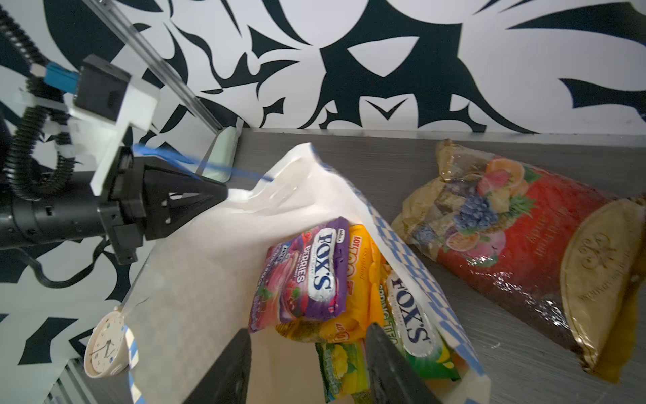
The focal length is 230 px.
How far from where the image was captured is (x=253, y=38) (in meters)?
0.466

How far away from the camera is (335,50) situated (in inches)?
16.53

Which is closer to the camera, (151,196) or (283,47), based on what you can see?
(151,196)

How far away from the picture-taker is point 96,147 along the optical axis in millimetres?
180

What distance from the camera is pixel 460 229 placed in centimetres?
31.9

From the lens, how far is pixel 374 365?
78mm

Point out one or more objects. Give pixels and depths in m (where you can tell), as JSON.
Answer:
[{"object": "red-gold fruit-print bag", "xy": [525, 252], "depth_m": 0.268}, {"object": "blue cord handle", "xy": [252, 176]}, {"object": "small round clock", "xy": [105, 345], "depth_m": 0.518}]

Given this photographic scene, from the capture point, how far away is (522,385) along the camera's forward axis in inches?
10.50

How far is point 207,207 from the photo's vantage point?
25.7cm

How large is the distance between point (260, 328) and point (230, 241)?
0.108 metres

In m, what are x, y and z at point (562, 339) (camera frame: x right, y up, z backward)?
(0.277, -0.138, -0.247)

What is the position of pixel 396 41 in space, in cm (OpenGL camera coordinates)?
(14.2, 24.7, -36.8)

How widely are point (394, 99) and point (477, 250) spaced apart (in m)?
0.305

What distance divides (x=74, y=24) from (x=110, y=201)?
0.603m

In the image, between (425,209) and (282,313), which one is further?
(425,209)

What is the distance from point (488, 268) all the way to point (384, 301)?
0.460 feet

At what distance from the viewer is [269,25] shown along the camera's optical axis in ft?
1.406

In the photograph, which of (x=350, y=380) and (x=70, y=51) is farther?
(x=70, y=51)
